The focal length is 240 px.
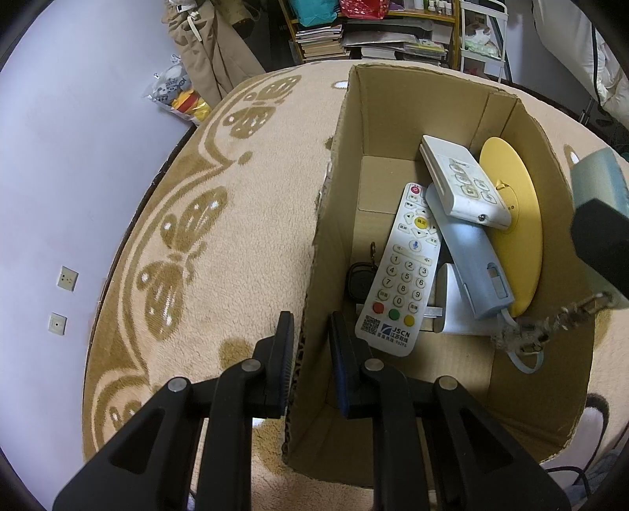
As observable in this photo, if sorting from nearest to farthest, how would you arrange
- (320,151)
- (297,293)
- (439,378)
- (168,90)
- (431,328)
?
(439,378)
(431,328)
(297,293)
(320,151)
(168,90)

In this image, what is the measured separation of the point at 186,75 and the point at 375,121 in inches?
41.11

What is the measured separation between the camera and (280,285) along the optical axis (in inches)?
8.12

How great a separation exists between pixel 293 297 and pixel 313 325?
0.353 ft

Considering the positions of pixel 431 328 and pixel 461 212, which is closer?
pixel 461 212

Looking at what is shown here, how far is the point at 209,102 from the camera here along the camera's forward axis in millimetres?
845

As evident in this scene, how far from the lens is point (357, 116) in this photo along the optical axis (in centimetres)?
15.9

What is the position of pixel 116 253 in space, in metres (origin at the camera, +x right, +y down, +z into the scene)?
(-0.875, -0.016, 0.835)

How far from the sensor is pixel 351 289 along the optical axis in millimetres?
175

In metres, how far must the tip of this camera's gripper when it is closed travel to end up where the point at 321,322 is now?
0.028

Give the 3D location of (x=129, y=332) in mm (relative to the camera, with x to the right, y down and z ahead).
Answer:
(-237, 99, 239)

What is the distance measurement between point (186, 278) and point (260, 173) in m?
0.147

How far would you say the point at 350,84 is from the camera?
13.0cm

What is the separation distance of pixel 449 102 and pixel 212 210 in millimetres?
271

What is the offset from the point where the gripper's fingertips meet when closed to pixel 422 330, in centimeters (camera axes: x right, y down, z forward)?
(8.5, 2.2, 3.5)

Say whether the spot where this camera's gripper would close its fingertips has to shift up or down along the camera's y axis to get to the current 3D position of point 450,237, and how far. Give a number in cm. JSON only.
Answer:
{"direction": "up", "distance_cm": 4.8}

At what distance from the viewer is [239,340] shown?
19.8 cm

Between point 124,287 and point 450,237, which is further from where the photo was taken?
point 124,287

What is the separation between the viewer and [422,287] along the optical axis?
15.4 centimetres

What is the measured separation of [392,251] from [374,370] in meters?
0.110

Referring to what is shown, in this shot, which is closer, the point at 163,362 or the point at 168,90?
the point at 163,362

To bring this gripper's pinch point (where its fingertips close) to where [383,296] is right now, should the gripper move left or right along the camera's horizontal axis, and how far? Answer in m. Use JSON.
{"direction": "right", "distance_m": 0.047}

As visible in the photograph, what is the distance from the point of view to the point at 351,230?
181mm

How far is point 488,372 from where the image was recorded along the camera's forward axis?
0.457 ft

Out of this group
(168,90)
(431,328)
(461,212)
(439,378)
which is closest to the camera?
(439,378)

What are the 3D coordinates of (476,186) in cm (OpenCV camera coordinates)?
(11.4, -4.8, 13.4)

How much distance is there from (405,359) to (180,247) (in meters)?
0.266
